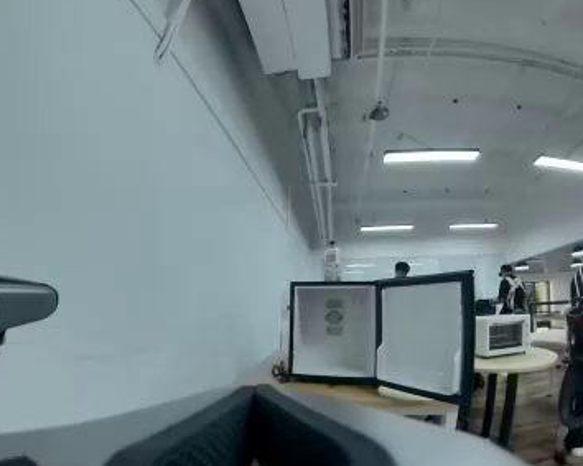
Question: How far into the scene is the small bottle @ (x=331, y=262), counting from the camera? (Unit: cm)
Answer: 128.8 cm

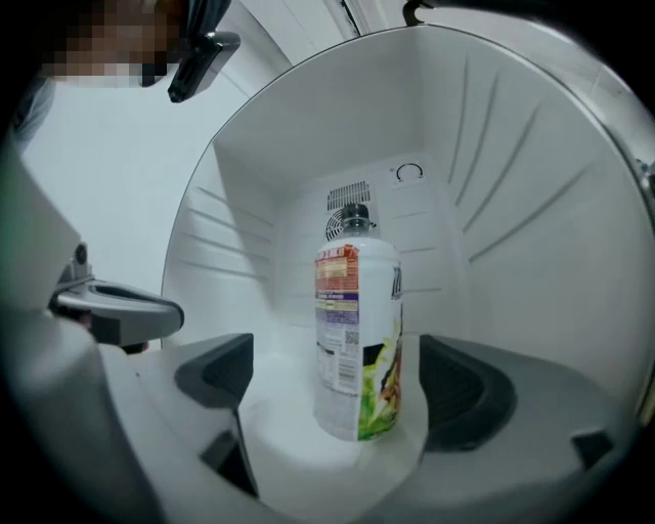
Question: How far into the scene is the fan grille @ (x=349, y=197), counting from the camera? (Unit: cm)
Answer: 29.5 cm

